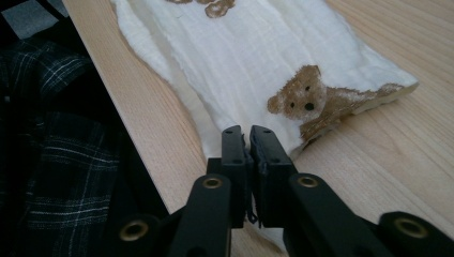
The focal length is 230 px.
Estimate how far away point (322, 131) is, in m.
0.129
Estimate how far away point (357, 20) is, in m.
0.170
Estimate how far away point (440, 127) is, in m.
0.127
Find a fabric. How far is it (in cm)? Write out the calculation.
Position in the image: (266, 63)
Endpoints: (164, 78), (414, 78)
Span in the image = 414 - 164 = 250 px
Real span ≈ 15.2 cm
Depth = focal length · real span / span in the image = 230 · 15.2 / 250 = 14.0 cm
